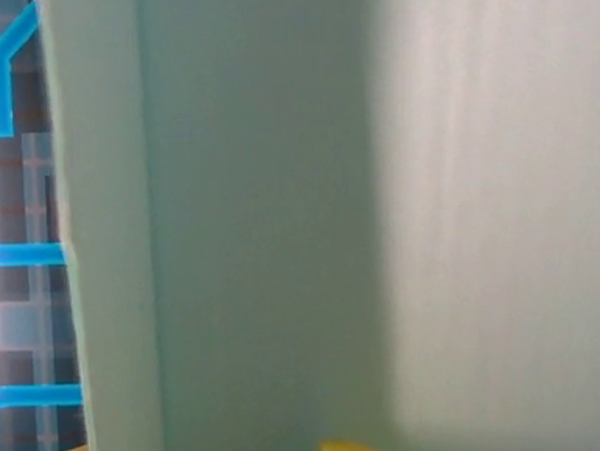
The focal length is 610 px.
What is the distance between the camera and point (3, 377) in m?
0.464

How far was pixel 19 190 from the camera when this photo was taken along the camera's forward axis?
46.1 centimetres

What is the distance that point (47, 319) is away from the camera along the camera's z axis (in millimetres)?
467

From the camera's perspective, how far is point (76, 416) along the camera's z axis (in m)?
0.473

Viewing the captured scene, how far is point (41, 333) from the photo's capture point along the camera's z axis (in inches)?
18.37

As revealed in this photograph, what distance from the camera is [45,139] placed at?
0.462 metres

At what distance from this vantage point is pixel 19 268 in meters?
0.463

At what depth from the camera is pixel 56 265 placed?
1.532 feet

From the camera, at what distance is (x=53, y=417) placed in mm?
470
